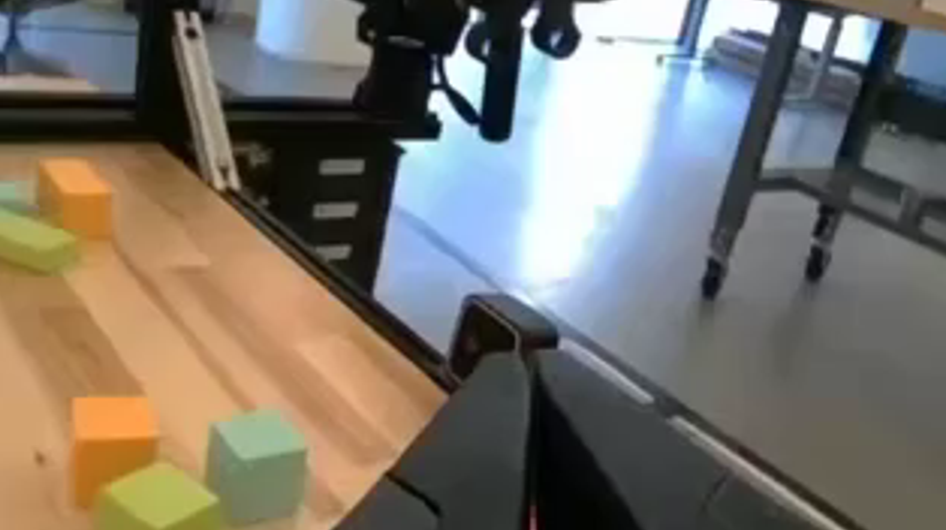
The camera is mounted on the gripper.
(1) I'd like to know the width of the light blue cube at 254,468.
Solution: 3.7 cm
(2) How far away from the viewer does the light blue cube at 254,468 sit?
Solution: 37.0 cm
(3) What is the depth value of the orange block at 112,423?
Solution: 37.0 cm
